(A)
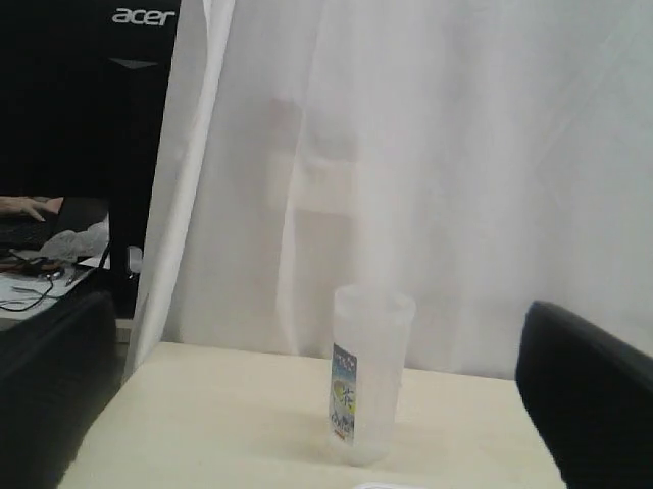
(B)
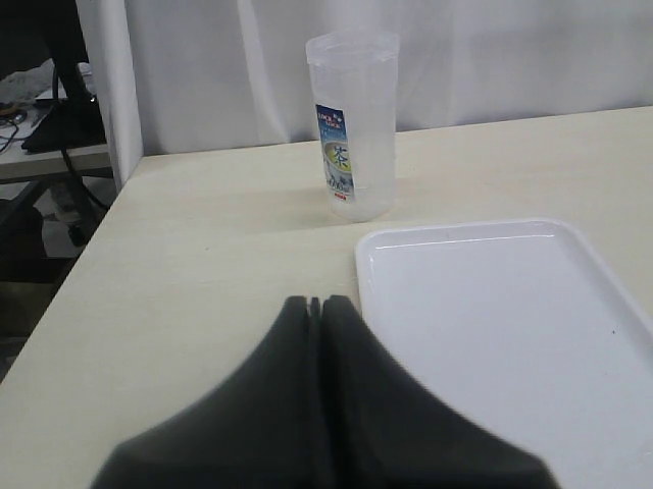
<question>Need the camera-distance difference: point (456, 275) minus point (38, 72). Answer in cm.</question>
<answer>around -59.8 cm</answer>
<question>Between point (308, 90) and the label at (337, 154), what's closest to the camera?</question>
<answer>the label at (337, 154)</answer>
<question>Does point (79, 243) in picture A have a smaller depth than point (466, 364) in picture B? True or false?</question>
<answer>false</answer>
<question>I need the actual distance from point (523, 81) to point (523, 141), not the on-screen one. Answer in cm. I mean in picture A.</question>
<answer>around 7.4 cm</answer>
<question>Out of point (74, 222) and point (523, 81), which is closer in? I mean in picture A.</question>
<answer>point (523, 81)</answer>
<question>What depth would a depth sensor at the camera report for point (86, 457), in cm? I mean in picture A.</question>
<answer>around 49.4 cm</answer>
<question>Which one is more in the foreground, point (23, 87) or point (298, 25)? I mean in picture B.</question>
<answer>point (298, 25)</answer>
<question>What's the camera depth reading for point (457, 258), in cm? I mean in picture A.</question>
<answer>around 68.3 cm</answer>
